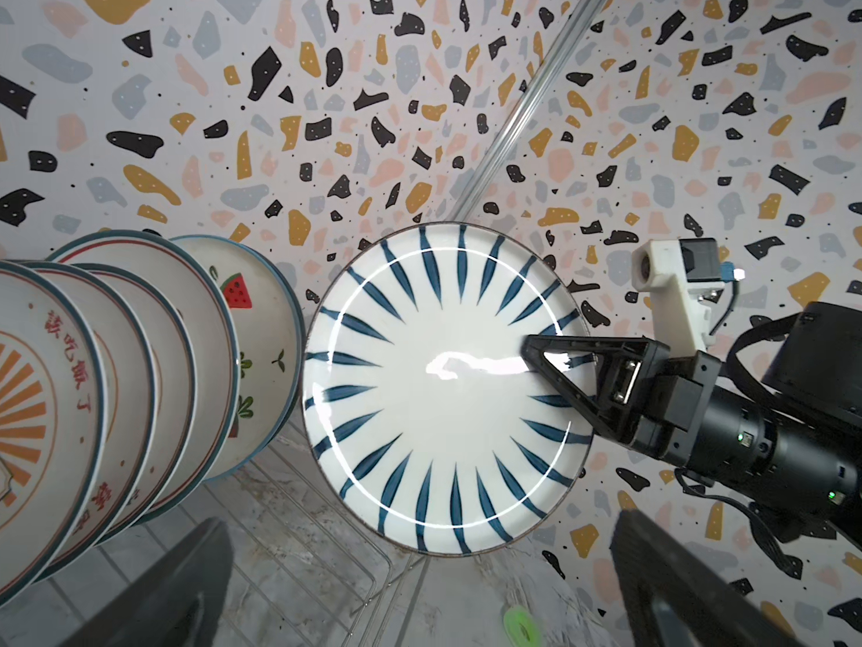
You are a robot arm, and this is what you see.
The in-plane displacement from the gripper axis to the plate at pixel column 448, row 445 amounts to 2.1 cm to the right and 10.1 cm down.
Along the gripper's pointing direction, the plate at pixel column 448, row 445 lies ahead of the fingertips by 13.6 cm.
